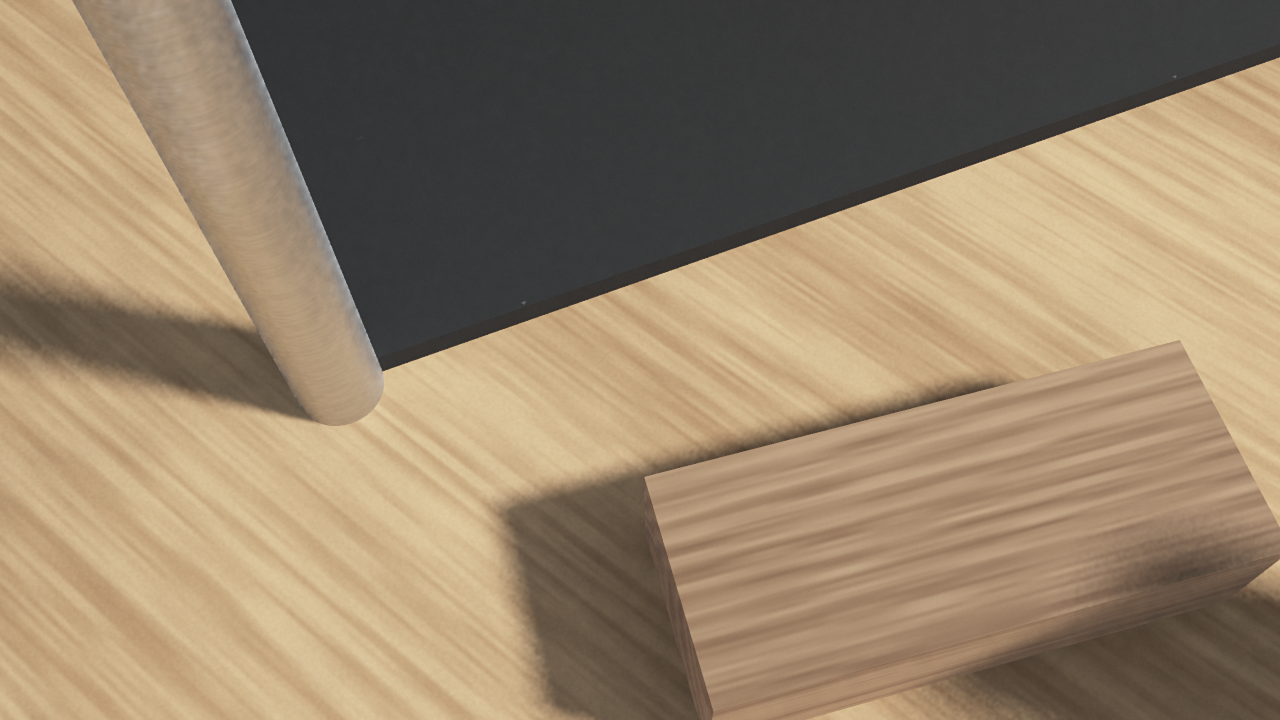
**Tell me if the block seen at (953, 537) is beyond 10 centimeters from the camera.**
yes

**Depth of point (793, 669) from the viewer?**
Looks like 19.6 centimeters.

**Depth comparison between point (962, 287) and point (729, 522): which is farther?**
Point (962, 287), by depth.

